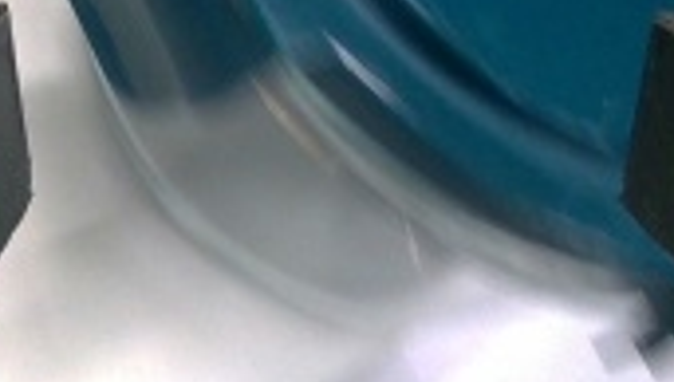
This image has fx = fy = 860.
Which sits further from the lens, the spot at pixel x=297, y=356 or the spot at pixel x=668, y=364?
That would be the spot at pixel x=668, y=364.
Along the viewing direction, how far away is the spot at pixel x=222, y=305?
Maybe 15.7 inches.
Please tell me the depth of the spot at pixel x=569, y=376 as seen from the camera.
Roughly 21.1 inches.
